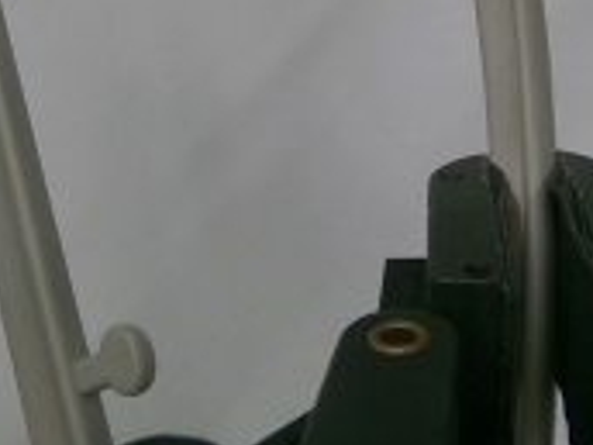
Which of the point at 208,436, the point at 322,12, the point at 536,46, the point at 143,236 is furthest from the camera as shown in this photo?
the point at 322,12

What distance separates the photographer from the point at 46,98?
25.1 centimetres

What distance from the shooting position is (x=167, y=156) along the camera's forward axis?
0.775 ft

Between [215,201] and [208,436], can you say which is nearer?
[208,436]

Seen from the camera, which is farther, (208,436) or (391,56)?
(391,56)

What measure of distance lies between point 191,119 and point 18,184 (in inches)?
5.45

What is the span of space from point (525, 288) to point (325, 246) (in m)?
0.13

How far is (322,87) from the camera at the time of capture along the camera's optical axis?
237 millimetres

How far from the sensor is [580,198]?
8.7 cm

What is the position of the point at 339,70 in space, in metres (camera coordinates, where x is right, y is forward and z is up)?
(0.014, 0.238, 0.048)

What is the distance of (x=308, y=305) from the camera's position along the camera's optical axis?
0.692 ft

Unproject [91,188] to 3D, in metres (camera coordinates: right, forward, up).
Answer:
(-0.059, 0.236, 0.011)

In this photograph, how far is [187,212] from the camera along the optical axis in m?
0.23

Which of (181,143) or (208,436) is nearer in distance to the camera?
(208,436)

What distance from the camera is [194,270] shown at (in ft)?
0.72

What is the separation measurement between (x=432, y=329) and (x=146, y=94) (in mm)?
190

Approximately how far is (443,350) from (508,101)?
3.9 centimetres

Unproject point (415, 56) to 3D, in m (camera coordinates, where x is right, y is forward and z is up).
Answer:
(0.038, 0.235, 0.053)

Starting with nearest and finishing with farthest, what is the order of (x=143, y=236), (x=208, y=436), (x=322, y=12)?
(x=208, y=436)
(x=143, y=236)
(x=322, y=12)

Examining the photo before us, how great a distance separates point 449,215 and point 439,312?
15 mm

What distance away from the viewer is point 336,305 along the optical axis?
0.687 feet

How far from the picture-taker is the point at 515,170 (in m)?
0.09

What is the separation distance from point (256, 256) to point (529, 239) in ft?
0.44
